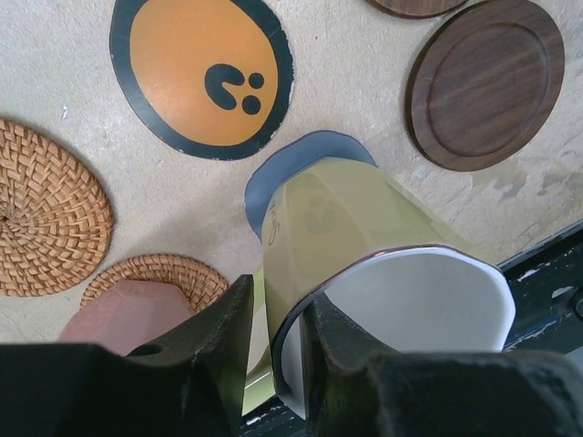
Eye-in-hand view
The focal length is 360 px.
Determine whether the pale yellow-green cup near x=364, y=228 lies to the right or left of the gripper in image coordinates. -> right
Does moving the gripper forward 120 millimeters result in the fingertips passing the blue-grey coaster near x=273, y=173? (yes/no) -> yes
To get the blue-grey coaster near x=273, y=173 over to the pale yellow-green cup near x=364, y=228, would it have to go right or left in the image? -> right
